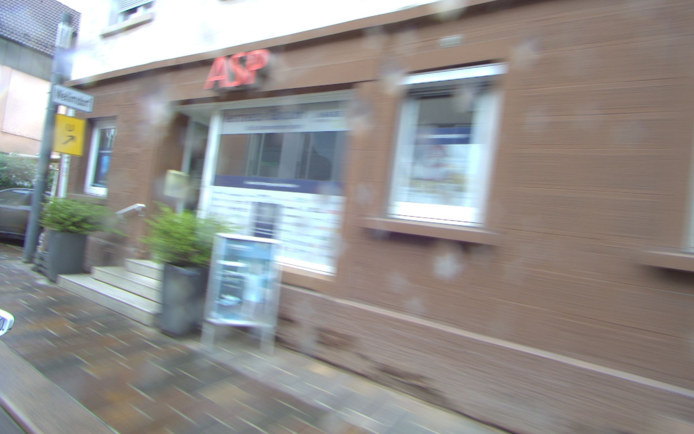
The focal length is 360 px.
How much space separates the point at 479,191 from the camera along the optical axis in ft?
10.8

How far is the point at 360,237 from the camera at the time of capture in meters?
3.66

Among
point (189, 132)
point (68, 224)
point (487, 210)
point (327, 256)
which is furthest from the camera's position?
point (189, 132)

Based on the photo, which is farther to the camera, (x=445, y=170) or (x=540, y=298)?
(x=445, y=170)

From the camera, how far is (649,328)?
2.44m

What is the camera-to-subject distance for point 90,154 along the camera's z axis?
260 inches

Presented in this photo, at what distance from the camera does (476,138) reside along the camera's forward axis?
335cm

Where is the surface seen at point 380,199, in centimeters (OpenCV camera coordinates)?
(32, -26, 360)

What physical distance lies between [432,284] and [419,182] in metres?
1.02

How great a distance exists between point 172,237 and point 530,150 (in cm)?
354

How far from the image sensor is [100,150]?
6638mm

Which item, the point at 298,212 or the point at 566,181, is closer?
the point at 566,181

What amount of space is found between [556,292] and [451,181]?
1296 millimetres

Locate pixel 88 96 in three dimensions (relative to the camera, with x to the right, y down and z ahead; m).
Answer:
(-5.34, -2.57, 7.31)

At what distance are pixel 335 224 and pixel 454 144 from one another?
1535mm

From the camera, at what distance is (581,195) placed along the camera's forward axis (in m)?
2.71

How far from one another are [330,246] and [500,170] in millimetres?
1976

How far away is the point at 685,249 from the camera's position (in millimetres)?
2380

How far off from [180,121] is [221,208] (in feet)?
6.23

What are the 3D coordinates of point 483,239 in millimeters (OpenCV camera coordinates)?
(1121, 102, 2959)

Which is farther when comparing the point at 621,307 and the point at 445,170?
the point at 445,170

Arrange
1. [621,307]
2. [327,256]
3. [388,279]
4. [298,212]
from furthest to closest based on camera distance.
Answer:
[298,212] > [327,256] > [388,279] > [621,307]

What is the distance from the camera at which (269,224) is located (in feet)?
15.1
